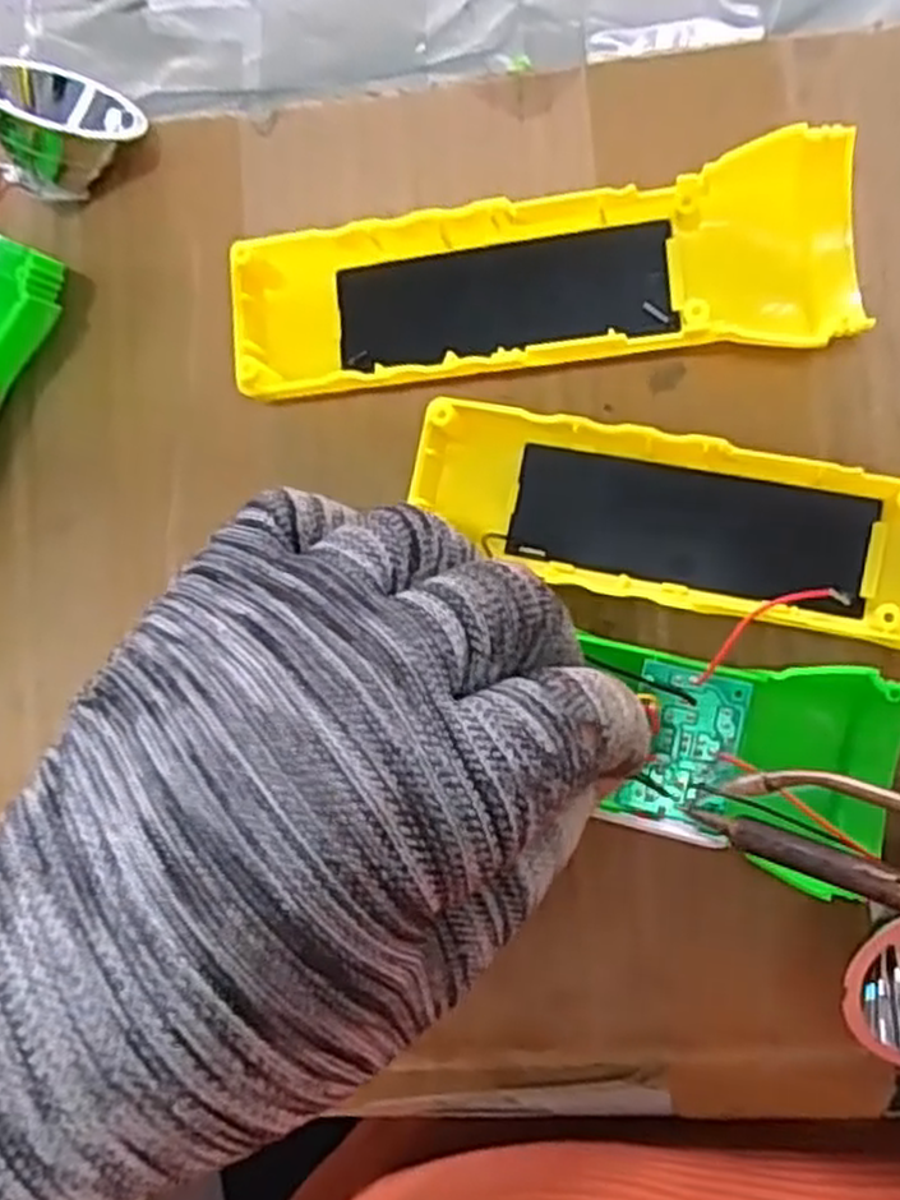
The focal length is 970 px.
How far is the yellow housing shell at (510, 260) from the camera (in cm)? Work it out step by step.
Edges: (231, 291), (854, 233)
Real size ≈ 16.4 cm
Size in pixels = √((854 − 231)² + (291 − 233)²) = 626 px
Depth = focal length × real size / size in pixels = 970 × 16.4 / 626 = 25.4 cm
